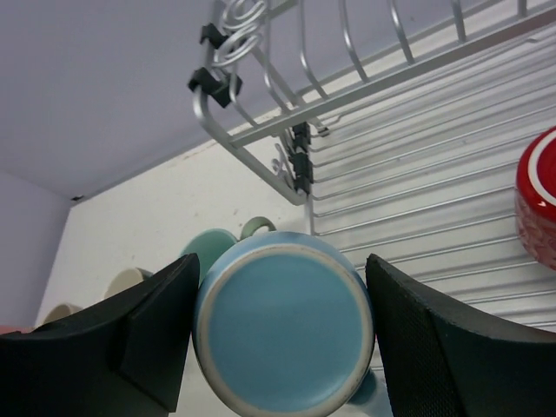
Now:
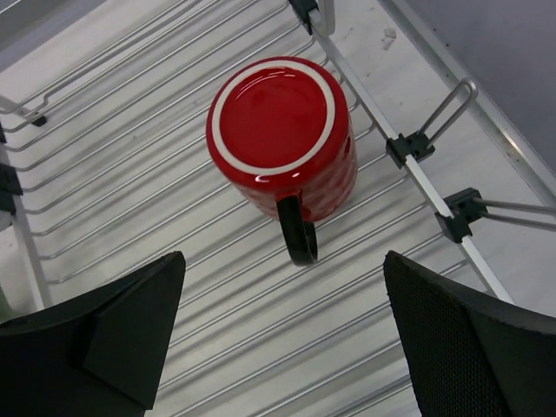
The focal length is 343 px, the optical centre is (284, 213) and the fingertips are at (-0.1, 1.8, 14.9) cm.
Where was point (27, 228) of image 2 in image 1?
[312, 208]
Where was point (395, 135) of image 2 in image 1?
out of view
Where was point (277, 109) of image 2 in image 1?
out of view
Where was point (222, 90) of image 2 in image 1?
[541, 139]
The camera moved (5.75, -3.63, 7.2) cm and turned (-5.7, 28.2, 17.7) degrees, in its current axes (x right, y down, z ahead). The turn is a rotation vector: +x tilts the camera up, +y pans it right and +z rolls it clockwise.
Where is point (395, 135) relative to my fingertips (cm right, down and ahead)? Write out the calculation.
Same point in image 1: out of view, so can't triangulate
Estimated depth ≈ 23.2 cm
Right of the camera = (x - centre x) · depth / focal length = (395 - 284) · 23.2 / 343 = 7.5 cm
Down from the camera = (y - centre y) · depth / focal length = (135 - 213) · 23.2 / 343 = -5.3 cm
From the fingertips = (right, down, depth) - fingertips = (7.5, -5.3, 23.2) - (-0.1, 1.8, 14.9) = (7.6, -7.1, 8.3) cm
Is that point where the fingertips would close? no
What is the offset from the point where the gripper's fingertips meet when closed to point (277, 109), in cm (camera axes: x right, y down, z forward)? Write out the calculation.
Same point in image 1: out of view, so can't triangulate
Estimated depth ≈ 18.9 cm
Right of the camera = (x - centre x) · depth / focal length = (277 - 284) · 18.9 / 343 = -0.4 cm
Down from the camera = (y - centre y) · depth / focal length = (109 - 213) · 18.9 / 343 = -5.7 cm
From the fingertips = (right, down, depth) - fingertips = (-0.4, -5.7, 18.9) - (-0.1, 1.8, 14.9) = (-0.3, -7.5, 4.0) cm
Is that point where the fingertips would close? no
